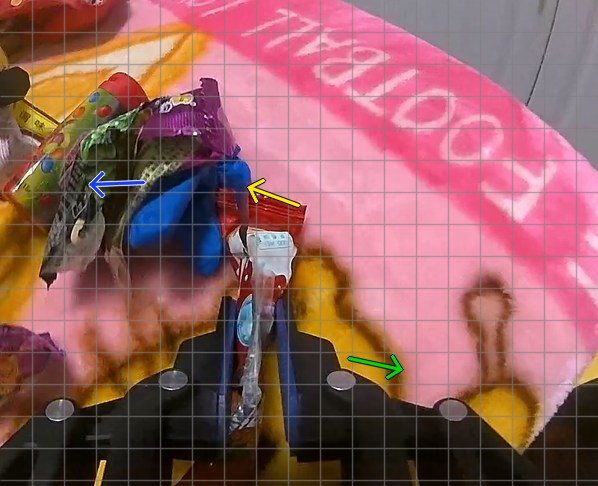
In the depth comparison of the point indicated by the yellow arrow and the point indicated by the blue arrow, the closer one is the point indicated by the blue arrow.
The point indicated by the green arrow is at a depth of 11.3 cm.
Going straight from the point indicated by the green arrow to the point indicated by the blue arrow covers 11.9 cm.
